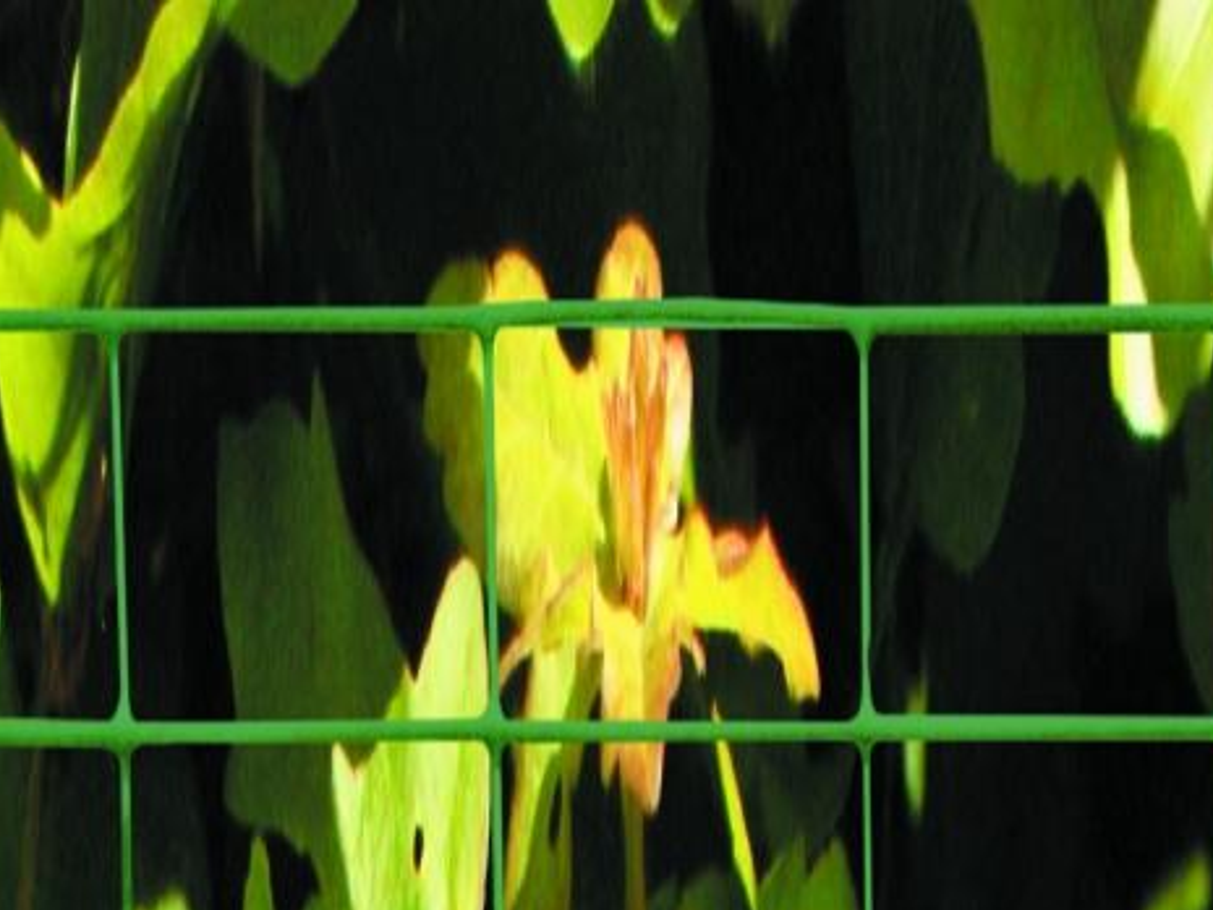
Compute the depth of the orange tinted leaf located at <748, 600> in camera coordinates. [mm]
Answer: 481 mm
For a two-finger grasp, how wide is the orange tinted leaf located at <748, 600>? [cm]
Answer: 1.4 cm
